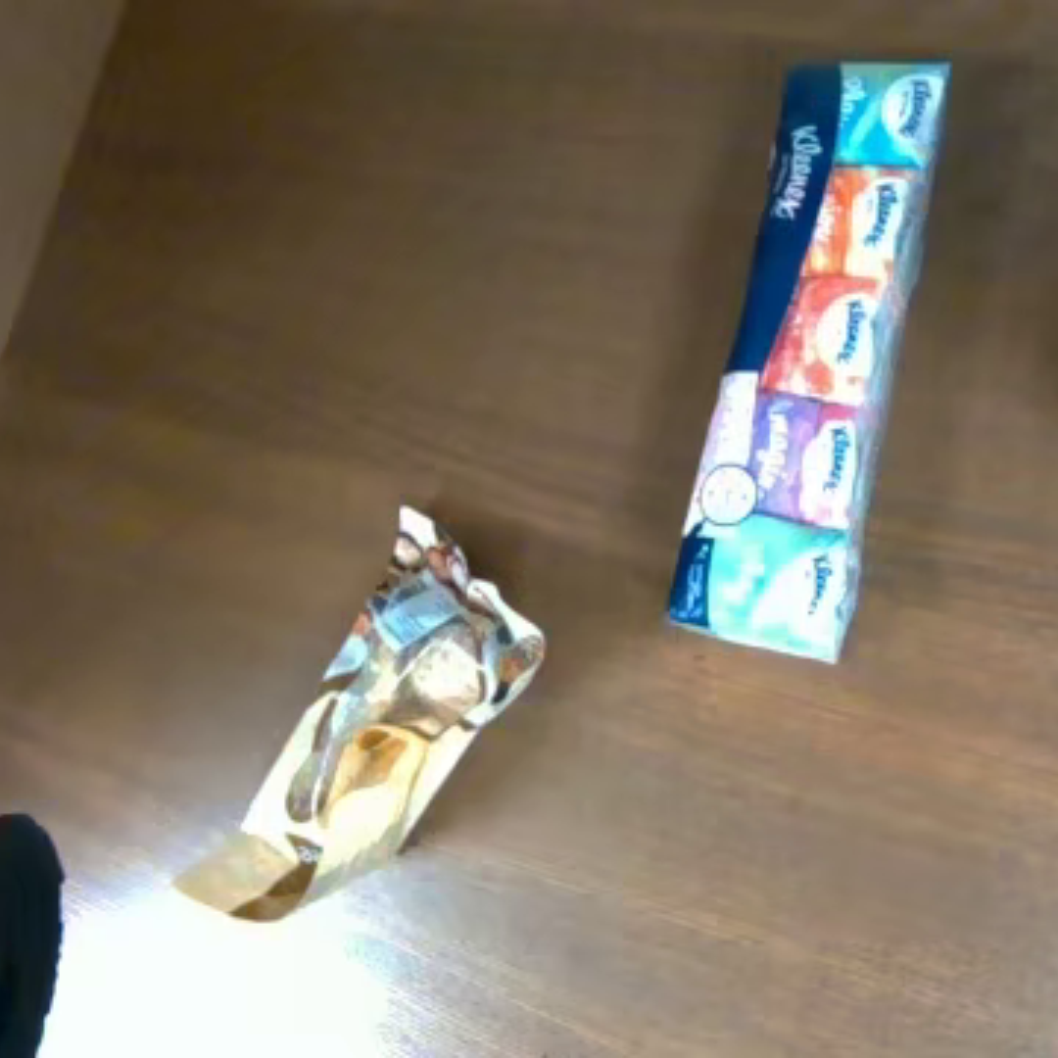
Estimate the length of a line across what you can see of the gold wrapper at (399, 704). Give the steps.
Actual size ≈ 18.0 cm
Edges: (270, 919), (475, 580)
Size in pixels = √((475 − 270)² + (919 − 580)²) = 396 px
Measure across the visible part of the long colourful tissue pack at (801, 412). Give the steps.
Actual size ≈ 26.5 cm
Edges: (753, 645), (874, 67)
Size in pixels = √((874 − 753)² + (645 − 67)²) = 591 px
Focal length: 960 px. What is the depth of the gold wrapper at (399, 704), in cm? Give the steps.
Depth = focal length × actual size / size in pixels = 960 × 18.0 / 396 = 43.6 cm
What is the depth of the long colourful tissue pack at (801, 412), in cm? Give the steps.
Depth = focal length × actual size / size in pixels = 960 × 26.5 / 591 = 43.0 cm
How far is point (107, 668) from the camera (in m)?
0.544
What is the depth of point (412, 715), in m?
0.446
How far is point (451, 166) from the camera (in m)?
0.548
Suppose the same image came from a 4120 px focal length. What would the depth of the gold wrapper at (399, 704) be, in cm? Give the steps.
Depth = focal length × actual size / size in pixels = 4120 × 18.0 / 396 = 187.3 cm
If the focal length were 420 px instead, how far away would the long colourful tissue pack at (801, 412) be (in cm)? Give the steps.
Depth = focal length × actual size / size in pixels = 420 × 26.5 / 591 = 18.8 cm
